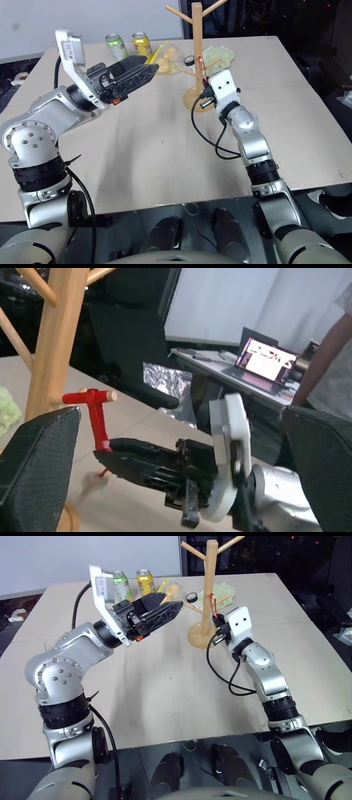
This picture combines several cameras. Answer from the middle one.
nearer the camera, the spot at <195, 502> or the spot at <139, 406>: the spot at <195, 502>
distance from camera to the spot at <312, 420>: 0.088 meters
the spot at <27, 487> depth from viewpoint: 0.061 meters
distant one of the spot at <74, 318>, the spot at <170, 384>: the spot at <170, 384>
the spot at <337, 491> range from camera: 0.076 meters
distance the spot at <139, 406> to the spot at <312, 420>: 0.703 meters
